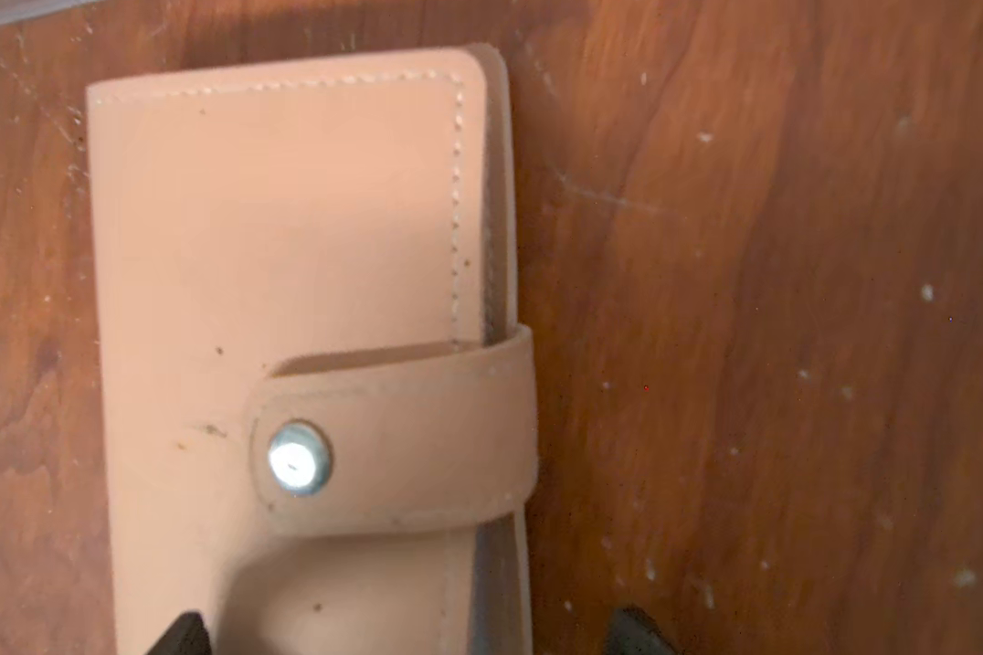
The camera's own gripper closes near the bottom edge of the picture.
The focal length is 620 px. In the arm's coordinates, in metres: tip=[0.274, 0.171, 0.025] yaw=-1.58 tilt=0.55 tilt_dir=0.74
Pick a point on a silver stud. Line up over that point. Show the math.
Silver stud: pixel (301, 461)
Spot straight below the gripper: (400, 645)
Gap right in the image ≈ -0.009 m
Gap up in the image ≈ 0.030 m
Image right, in the arm's axes = (cos(yaw), sin(yaw)) = (cos(-1.58), sin(-1.58)) = (-0.009, -1.000)
Image up, in the arm's axes = (-sin(yaw), cos(yaw)) = (1.000, -0.009)
Move = gap right × image right + gap up × image up = -0.009 × (-0.009, -1.000) + 0.030 × (1.000, -0.009) = (0.030, 0.009) m
Target = tip + move = (0.274, 0.171) + (0.030, 0.009) = (0.304, 0.180) m
Length of the move = √(0.030² + 0.009²) = 0.031 m
Already lined up (within 0.02 m)? 0.031 ≥ 0.02, so no
